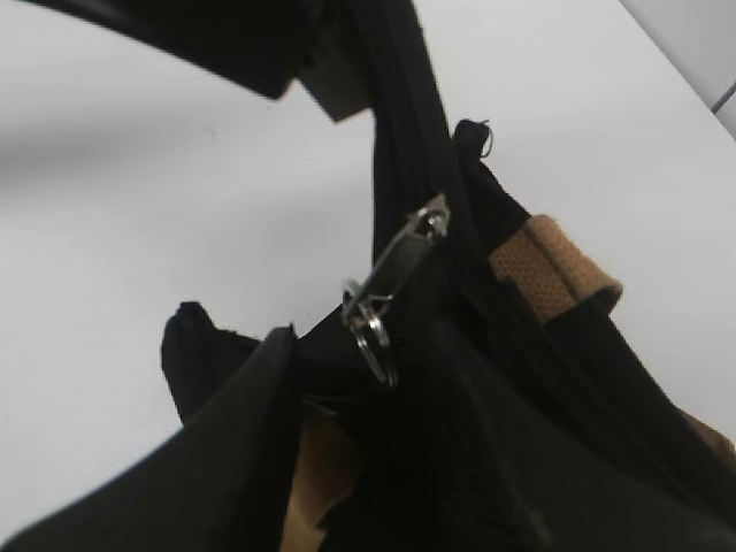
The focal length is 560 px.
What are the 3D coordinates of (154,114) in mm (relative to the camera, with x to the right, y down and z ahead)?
(-156, -102, 410)

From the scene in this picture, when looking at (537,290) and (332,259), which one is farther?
(332,259)

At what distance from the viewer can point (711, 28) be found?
413 millimetres

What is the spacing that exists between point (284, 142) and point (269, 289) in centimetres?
11.4

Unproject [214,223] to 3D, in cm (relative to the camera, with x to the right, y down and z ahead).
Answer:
(-10.1, -2.0, 36.7)

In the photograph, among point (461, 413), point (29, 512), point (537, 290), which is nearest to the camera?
point (461, 413)

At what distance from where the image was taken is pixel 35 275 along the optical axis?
349mm

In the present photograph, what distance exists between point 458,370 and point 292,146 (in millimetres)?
322

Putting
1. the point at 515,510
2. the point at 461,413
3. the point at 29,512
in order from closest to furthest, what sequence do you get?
the point at 515,510 < the point at 461,413 < the point at 29,512

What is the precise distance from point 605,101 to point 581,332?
35.9cm

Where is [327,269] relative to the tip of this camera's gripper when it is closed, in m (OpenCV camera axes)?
(-0.026, -0.016, 0.230)

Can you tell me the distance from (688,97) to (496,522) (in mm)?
438

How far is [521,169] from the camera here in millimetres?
388

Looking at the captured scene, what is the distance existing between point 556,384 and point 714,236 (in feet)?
1.045

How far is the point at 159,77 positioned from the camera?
42.7cm

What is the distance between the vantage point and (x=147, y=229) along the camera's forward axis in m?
0.365

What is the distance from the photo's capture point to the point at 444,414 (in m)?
0.101

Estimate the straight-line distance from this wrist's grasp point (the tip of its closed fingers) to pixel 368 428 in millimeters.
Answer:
11

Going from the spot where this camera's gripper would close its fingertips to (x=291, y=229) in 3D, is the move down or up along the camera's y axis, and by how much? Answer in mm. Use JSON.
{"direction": "up", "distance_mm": 42}

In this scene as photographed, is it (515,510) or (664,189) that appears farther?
(664,189)

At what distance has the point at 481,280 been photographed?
112 millimetres

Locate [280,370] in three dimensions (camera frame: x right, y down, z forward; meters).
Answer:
(-0.015, 0.020, 0.097)

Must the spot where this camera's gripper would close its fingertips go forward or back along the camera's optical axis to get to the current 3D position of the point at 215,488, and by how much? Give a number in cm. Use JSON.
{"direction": "back", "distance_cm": 5.5}

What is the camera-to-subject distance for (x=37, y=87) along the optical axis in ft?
1.383

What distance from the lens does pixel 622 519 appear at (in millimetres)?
60

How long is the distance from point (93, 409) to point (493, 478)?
0.297 metres

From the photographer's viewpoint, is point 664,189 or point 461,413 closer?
point 461,413
